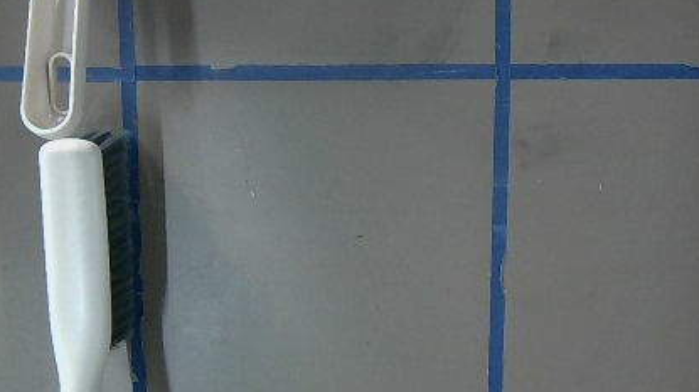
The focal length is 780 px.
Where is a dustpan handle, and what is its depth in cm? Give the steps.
Location: (53, 98)
Edges: (30, 25), (87, 28)
Apparent size = sqrt((87 - 30)^2 + (28 - 25)^2) = 57 px
Actual size: about 3.5 cm
Depth = focal length * actual size / apparent size = 780 * 3.5 / 57 = 47.9 cm
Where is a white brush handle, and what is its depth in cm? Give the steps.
Location: (71, 162)
Edges: (52, 343), (108, 341)
Apparent size = sqrt((108 - 52)^2 + (343 - 341)^2) = 56 px
Actual size: about 3.3 cm
Depth = focal length * actual size / apparent size = 780 * 3.3 / 56 = 46.0 cm
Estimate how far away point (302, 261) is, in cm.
52.3
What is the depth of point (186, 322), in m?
0.531
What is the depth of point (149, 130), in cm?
51.4
